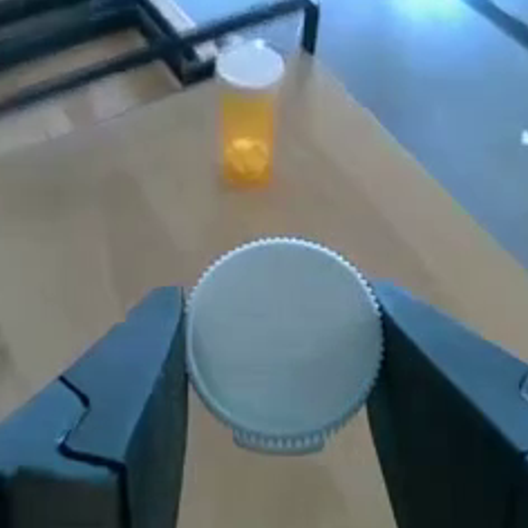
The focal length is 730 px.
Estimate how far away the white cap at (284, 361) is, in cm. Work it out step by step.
Physical size: about 2.8 cm
Opposite edges: (284, 238), (284, 453)
Size in pixels = 453 - 238 = 215 px
Distance = focal length * physical size / size in pixels = 730 * 2.8 / 215 = 9.5 cm
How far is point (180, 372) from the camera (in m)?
0.087
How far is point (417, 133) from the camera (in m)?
1.702
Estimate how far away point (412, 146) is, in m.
1.676
